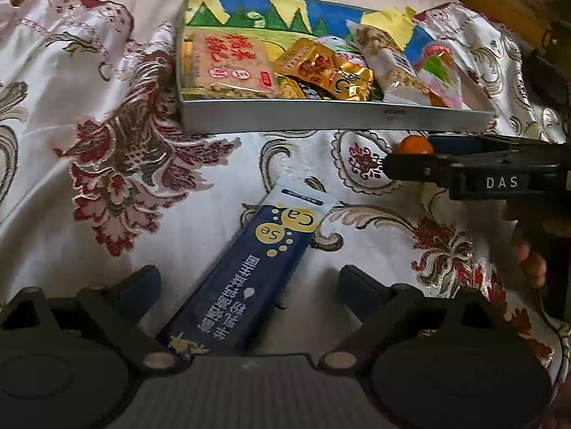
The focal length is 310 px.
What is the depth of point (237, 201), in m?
0.20
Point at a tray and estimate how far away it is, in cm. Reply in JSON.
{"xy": [331, 121], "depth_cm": 25.3}
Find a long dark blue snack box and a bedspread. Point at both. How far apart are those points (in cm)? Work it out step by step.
Long dark blue snack box: pixel (248, 277), depth ~ 15.2 cm
Bedspread: pixel (39, 156), depth ~ 14.8 cm
Gap in the image plane ~ 13.7 cm
Depth gap = 15.2 - 14.8 = 0.4 cm
Total distance = sqrt(gap in the image plane**2 + depth gap**2) = sqrt(13.7**2 + 0.4**2) = 13.7 cm
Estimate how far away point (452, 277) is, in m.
0.16
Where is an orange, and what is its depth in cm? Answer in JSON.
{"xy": [414, 146], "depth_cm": 23.8}
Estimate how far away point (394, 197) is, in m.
0.21
